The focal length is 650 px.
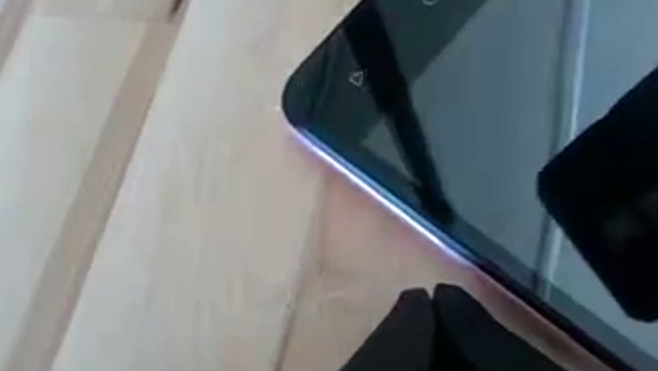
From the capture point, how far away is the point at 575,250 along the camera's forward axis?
0.108m

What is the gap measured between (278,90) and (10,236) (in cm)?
6.2

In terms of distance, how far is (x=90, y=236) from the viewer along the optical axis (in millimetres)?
132

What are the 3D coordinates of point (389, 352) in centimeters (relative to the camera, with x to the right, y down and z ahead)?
(0.7, 2.0, 7.8)

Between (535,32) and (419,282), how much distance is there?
2.14 inches

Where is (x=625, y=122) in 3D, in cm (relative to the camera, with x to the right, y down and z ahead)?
(5.4, -1.1, 11.5)

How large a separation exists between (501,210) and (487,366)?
1.73 inches

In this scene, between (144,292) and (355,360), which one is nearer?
(355,360)

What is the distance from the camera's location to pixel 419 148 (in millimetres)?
123

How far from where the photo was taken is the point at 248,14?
14.9 cm

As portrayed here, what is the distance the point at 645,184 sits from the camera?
0.362ft

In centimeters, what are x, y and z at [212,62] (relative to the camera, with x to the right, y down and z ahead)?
(-2.5, -2.7, 14.5)

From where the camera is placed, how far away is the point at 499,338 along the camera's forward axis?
0.083m

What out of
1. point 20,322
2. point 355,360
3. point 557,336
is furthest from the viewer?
point 20,322

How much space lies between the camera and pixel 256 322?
0.119 meters

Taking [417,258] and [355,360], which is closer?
[355,360]

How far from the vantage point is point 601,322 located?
0.103 metres

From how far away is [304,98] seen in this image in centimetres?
13.4

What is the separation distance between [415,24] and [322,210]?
0.141ft

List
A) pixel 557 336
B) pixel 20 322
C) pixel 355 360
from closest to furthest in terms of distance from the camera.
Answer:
pixel 355 360, pixel 557 336, pixel 20 322

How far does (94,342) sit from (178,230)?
26mm

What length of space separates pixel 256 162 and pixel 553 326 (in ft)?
0.214

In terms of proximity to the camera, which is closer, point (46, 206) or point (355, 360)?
point (355, 360)
